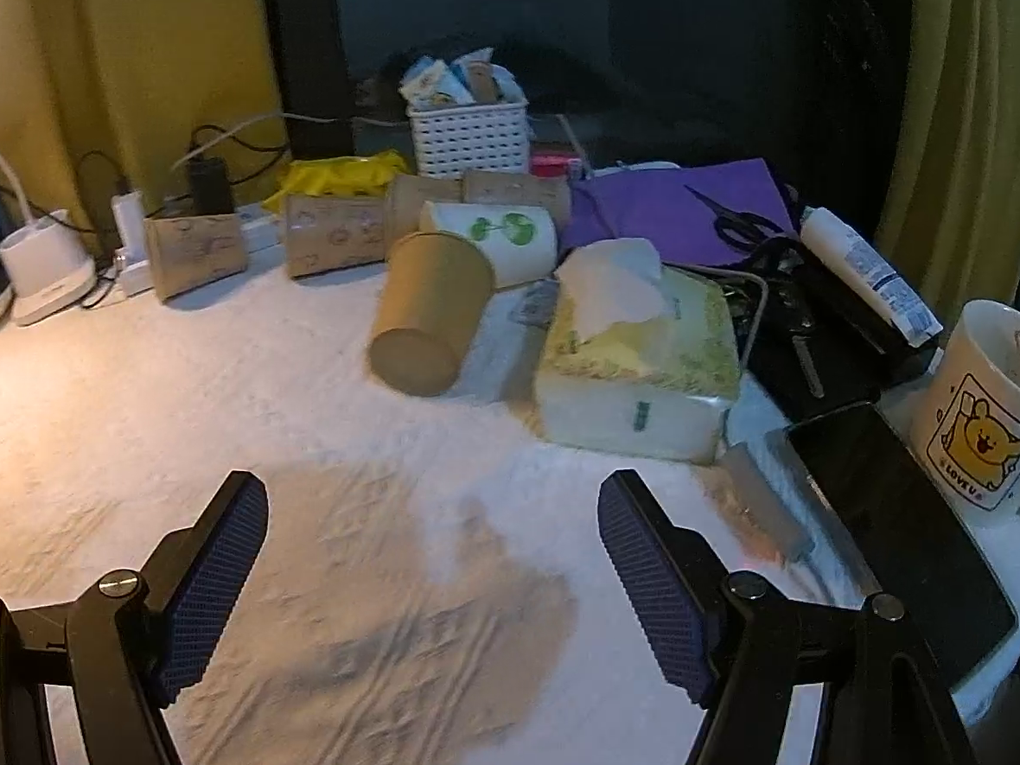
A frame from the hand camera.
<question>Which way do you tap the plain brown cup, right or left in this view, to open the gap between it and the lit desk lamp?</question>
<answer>right</answer>
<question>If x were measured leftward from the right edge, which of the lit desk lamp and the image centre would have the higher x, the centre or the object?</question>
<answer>the object</answer>
